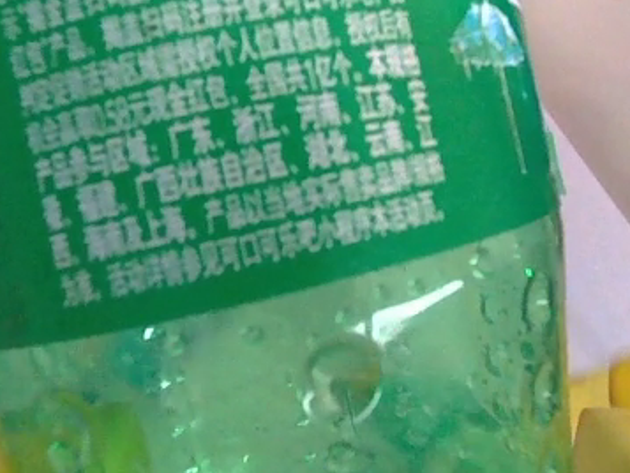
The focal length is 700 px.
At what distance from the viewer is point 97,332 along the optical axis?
6.4 cm

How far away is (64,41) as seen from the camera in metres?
0.061

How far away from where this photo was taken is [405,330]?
6.4cm

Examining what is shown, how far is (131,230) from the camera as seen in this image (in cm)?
6.2

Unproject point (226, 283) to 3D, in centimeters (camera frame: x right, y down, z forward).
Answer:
(-0.8, 0.4, 6.3)

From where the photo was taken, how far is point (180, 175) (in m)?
0.062

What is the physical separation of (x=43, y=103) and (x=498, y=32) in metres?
0.045

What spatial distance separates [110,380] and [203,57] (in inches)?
1.19

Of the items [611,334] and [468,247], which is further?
[611,334]

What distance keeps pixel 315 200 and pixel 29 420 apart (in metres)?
0.034

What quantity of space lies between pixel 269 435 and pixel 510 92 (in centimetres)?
4.1

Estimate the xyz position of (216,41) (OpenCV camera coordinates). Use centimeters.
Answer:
(-0.9, -1.7, 6.1)

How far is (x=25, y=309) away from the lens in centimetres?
6.6

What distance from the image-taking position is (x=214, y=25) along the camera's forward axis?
0.199ft

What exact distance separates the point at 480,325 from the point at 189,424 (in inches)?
1.09

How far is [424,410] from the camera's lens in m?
0.065

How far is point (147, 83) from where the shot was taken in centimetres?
6.1

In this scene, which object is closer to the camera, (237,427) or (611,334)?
(237,427)

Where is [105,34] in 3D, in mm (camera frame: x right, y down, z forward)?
(-18, -18, 61)
